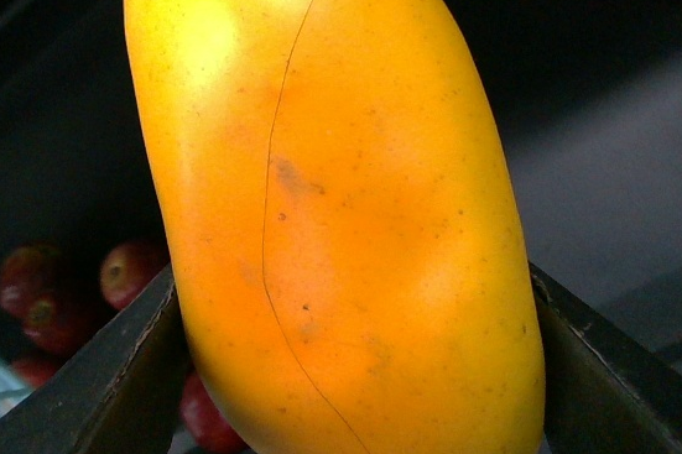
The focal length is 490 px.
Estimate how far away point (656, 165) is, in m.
0.363
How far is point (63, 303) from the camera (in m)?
0.478
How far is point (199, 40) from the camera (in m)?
0.071
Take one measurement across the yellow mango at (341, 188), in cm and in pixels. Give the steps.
True size ≈ 5.4 cm
Endpoints: (165, 226), (502, 154)
Size in the image = √((502 - 165)² + (226 - 154)²) = 345 px
